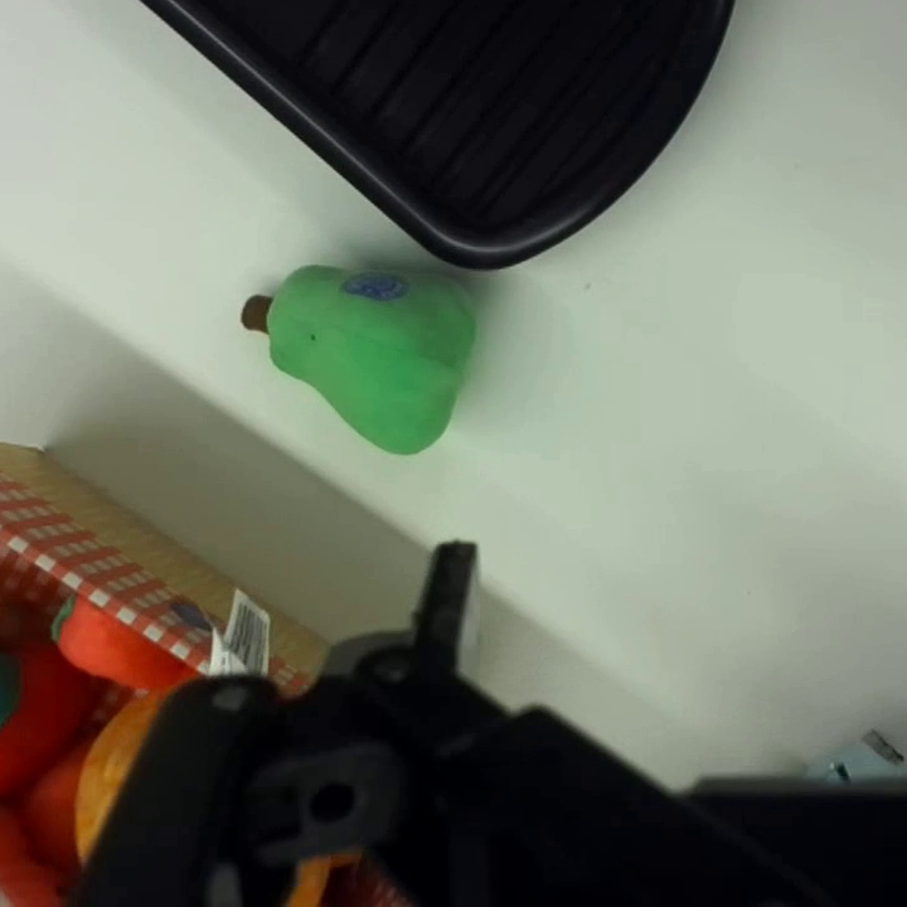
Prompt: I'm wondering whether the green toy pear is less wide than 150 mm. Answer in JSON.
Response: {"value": true}

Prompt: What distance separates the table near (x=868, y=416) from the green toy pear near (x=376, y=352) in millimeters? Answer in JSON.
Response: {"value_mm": 199}

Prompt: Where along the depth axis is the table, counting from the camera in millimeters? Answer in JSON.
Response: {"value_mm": 376}

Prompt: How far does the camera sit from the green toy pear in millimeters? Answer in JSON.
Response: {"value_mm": 329}

